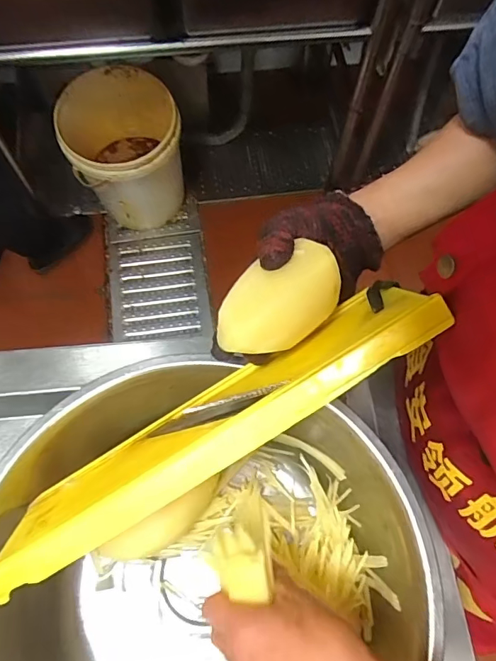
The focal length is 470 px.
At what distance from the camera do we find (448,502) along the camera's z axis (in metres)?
0.374

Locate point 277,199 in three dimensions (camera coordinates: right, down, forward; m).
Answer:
(0.103, -0.458, 1.644)

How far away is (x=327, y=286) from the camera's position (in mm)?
339

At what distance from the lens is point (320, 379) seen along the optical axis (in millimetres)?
288

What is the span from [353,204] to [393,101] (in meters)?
1.092

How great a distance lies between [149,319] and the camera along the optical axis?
146.1 cm

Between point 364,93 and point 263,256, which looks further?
point 364,93

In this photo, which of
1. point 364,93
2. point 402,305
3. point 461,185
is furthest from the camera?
point 364,93

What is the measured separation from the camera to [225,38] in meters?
1.091

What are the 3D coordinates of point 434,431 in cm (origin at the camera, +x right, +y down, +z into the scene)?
(15.0, 8.1, 37.2)

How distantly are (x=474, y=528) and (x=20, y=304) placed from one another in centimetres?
149.7

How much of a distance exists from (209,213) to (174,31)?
54.7 centimetres

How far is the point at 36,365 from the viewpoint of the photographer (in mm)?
496

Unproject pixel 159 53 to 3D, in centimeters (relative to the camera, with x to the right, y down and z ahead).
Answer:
(-21.1, -66.1, 113.3)

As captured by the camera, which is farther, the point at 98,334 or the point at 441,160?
the point at 98,334

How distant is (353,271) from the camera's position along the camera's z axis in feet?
1.276

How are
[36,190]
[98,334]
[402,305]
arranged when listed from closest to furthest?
1. [402,305]
2. [36,190]
3. [98,334]

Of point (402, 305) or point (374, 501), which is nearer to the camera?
point (402, 305)

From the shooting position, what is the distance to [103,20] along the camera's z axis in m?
1.350

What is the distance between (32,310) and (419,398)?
1.461 m

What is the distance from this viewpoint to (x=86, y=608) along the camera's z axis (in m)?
0.435

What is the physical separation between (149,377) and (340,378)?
0.596ft

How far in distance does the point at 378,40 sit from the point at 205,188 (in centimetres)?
89.5
